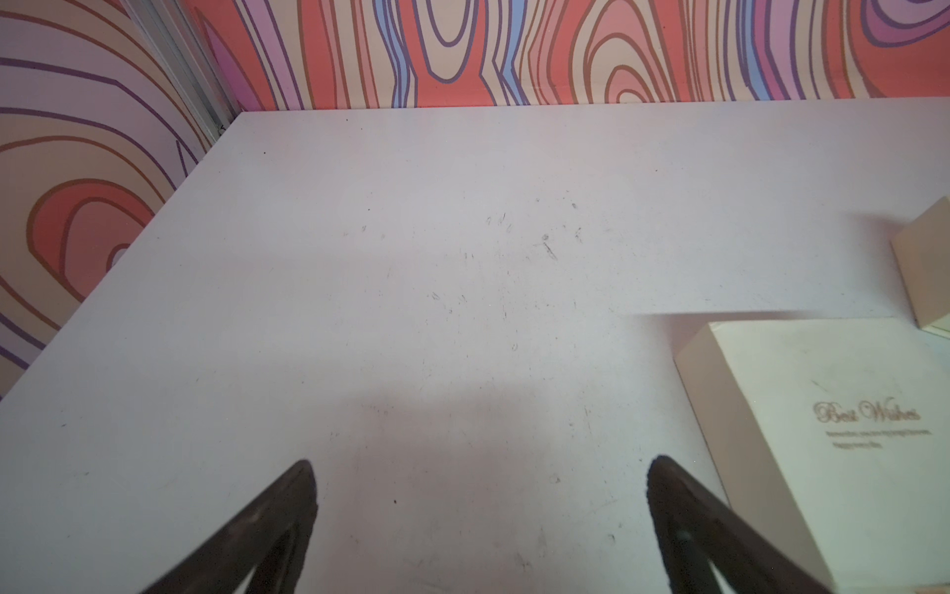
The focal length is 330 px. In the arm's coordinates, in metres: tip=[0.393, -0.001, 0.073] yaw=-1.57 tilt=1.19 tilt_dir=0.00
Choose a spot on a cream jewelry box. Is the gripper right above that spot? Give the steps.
Cream jewelry box: pixel (819, 401)
Spot straight below the gripper: (476, 520)
Gap right in the picture ≈ 0.141 m
Gap up in the picture ≈ 0.033 m
Picture right, in the arm's axes = (cos(yaw), sin(yaw)) = (cos(-1.57), sin(-1.57)) = (0.001, -1.000)
Picture up, in the arm's axes = (-sin(yaw), cos(yaw)) = (1.000, 0.001)
Move = gap right · picture right + gap up · picture up = 0.141 · (0.001, -1.000) + 0.033 · (1.000, 0.001) = (0.033, -0.141) m
Target = tip + move = (0.393, -0.001) + (0.033, -0.141) = (0.426, -0.142) m
Length of the move = √(0.033² + (-0.141)²) = 0.145 m
Lined up (within 0.02 m)? 0.145 ≥ 0.02, so no
